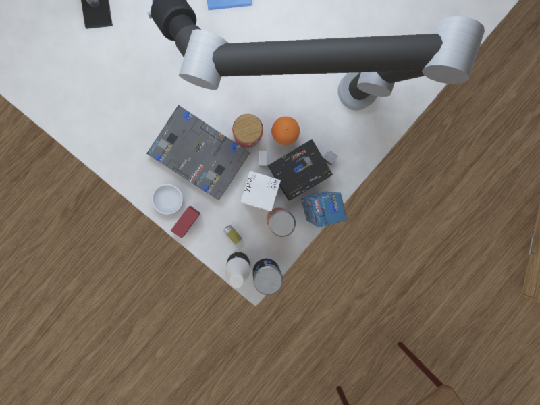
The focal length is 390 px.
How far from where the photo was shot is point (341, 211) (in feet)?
2.981

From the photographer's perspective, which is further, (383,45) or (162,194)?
(162,194)

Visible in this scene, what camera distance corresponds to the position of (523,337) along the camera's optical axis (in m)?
2.019

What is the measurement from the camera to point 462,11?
1.086 metres

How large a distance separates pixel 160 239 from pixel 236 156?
1.002 metres

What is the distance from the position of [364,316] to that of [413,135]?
930 millimetres

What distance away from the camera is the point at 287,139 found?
1.011m

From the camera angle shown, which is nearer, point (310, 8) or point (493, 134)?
point (310, 8)

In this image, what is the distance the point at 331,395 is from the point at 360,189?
3.407 ft

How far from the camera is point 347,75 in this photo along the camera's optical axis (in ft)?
3.411

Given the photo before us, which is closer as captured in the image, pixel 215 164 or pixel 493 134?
pixel 215 164

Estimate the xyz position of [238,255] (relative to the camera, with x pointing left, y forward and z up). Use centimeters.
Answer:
(7.9, 98.8, -13.3)

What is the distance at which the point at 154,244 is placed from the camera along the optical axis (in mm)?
1883

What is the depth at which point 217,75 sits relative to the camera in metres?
0.751

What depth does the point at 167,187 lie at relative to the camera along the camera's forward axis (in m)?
1.049

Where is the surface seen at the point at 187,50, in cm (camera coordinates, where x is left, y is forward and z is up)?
(15.6, 74.5, 28.8)

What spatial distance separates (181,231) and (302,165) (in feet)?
1.180
